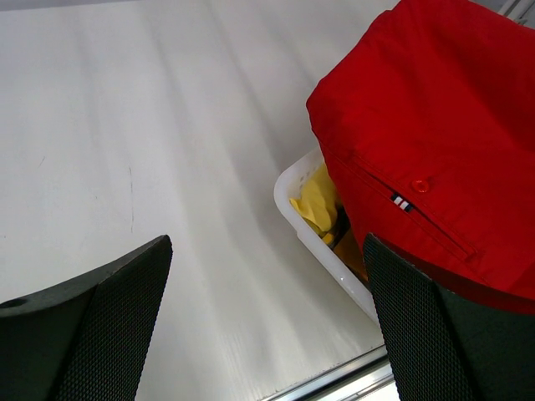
The white basket seen at column 322, row 246 closer than 9.6 centimeters to the fingertips? True or false?
Answer:
false
tcp to the red trousers seen at column 435, row 142 along the approach axis, how far
[centimetres] No need to be exact. Digits only.
Answer:
16
Which way should I jog the tool to line it up with the red trousers seen at column 435, row 142, left or right?
Answer:
right
